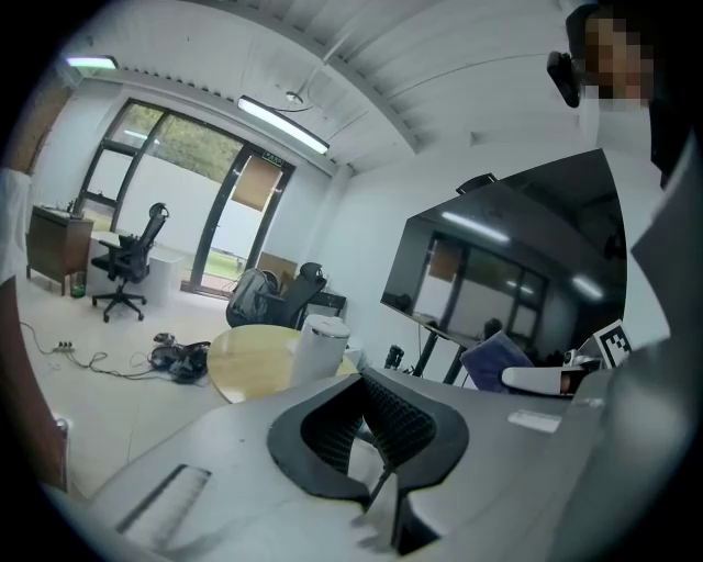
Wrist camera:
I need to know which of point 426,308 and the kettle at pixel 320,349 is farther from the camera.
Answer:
Point 426,308.
